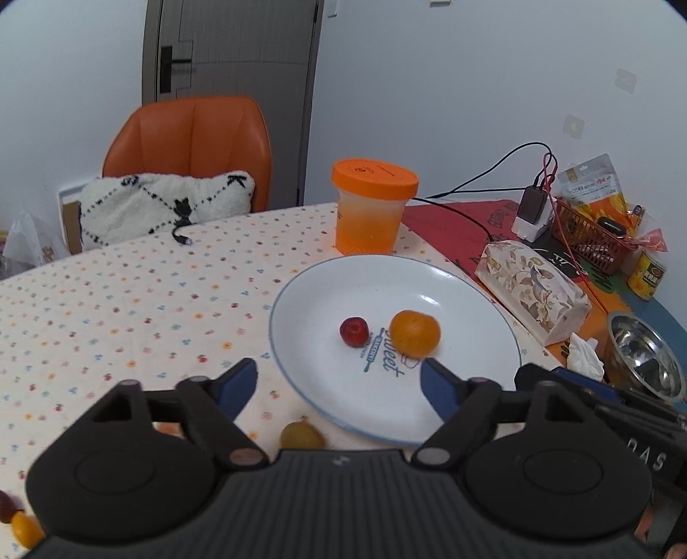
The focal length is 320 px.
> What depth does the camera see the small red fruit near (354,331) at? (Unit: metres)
0.253 metres.
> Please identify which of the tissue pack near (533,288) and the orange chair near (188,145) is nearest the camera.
The tissue pack.
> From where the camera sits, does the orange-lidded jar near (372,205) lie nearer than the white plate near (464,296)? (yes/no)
No.
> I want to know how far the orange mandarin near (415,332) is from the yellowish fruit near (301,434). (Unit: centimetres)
11.5 centimetres.
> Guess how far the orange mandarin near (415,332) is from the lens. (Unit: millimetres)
239 millimetres.
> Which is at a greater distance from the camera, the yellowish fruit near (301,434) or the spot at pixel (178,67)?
The spot at pixel (178,67).
